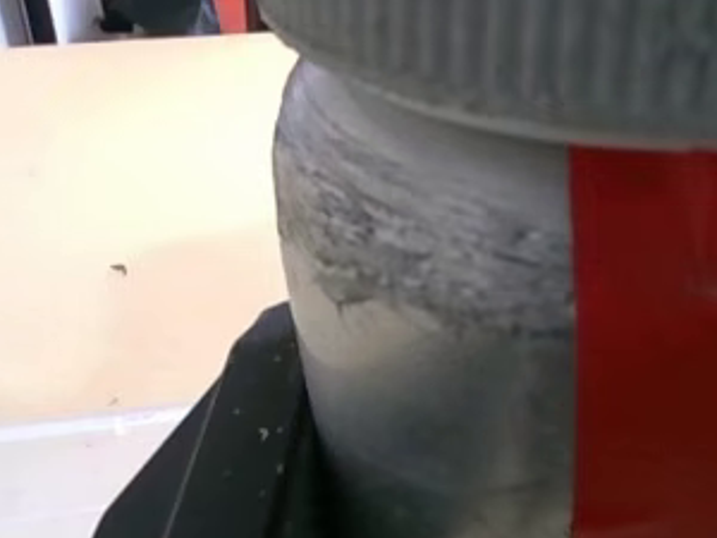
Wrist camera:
### Give the depth of the spot at column 405, row 438 relative to the camera.
(1) 39mm (2) 61mm
2

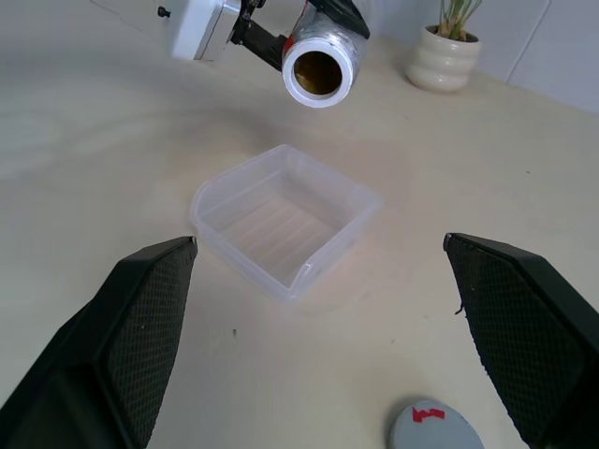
### Give the depth of the spot at column 461, row 272 relative to the camera.
(1) 139mm (2) 96mm
2

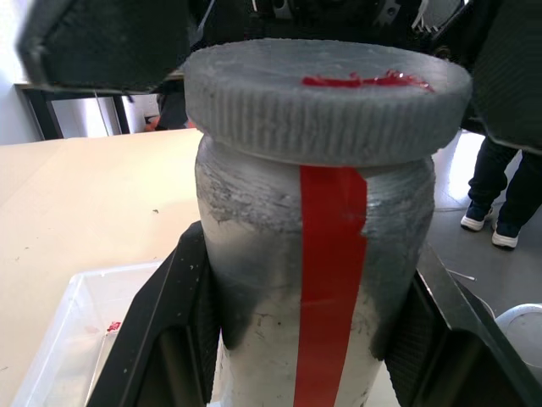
### Give the depth of the spot at column 18, row 192 relative to the camera.
(1) 662mm (2) 448mm
2

